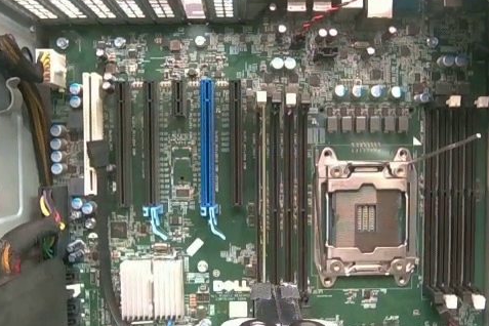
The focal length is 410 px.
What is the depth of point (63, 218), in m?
0.289
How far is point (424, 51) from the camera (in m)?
0.303
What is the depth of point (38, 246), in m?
0.278
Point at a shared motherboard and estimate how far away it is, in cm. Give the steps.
Pixel: (267, 140)
Edges: (56, 175), (483, 169)
Size in pixels = sqrt((483 - 56)^2 + (175 - 169)^2) = 427 px
True size: about 32.4 cm
Distance = focal length * true size / size in pixels = 410 * 32.4 / 427 = 31.1 cm
